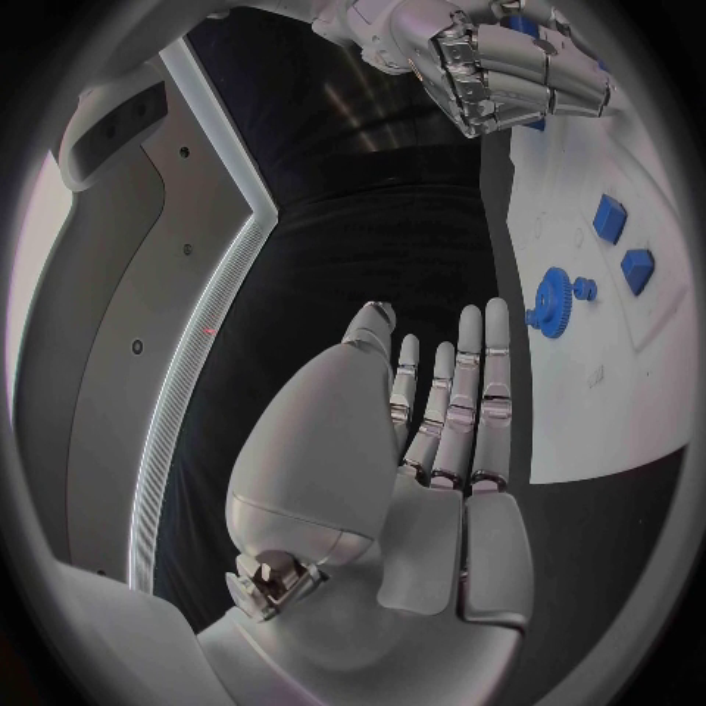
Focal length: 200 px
Query: Farther one, the spot at 296,222 or the spot at 421,191?
Result: spot at 296,222
Query: What distance separates the spot at 368,219 from the spot at 377,186? (in centimetres) Roughly is fine. Leave out the unit.
Result: 32
Query: What's the depth to the spot at 377,186? (in centimetres) Roughly is fine. Leave out the unit.
Result: 110
Query: I need to know which is nearer the camera, the spot at 493,158 or the spot at 368,219.
Result: spot at 493,158
